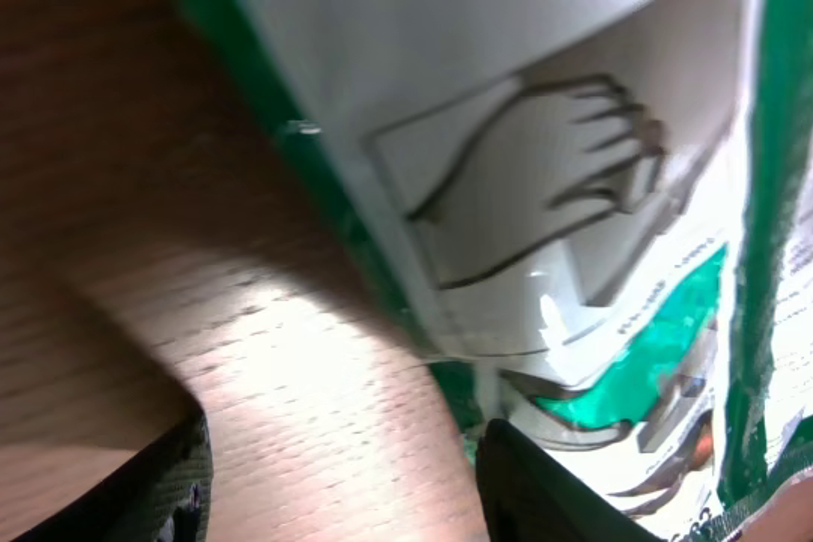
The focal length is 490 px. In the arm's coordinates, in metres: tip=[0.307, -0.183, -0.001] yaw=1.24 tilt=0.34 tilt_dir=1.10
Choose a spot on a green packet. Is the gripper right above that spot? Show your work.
Green packet: pixel (526, 142)
Going straight down, the gripper lands at: (328, 410)
Offset right in the picture ≈ 0.018 m
Offset up in the picture ≈ 0.060 m
Picture right, in the arm's axes = (cos(yaw), sin(yaw)) = (cos(1.24), sin(1.24)) = (0.325, 0.946)
Picture up, in the arm's axes = (-sin(yaw), cos(yaw)) = (-0.946, 0.325)
Move = offset right · picture right + offset up · picture up = 0.018 · (0.325, 0.946) + 0.060 · (-0.946, 0.325) = (-0.051, 0.037) m
Target = tip + move = (0.307, -0.183) + (-0.051, 0.037) = (0.256, -0.146) m
Length of the move = √((-0.051)² + 0.037²) = 0.063 m
Lined up (within 0.02 m)? 0.063 ≥ 0.02, so no
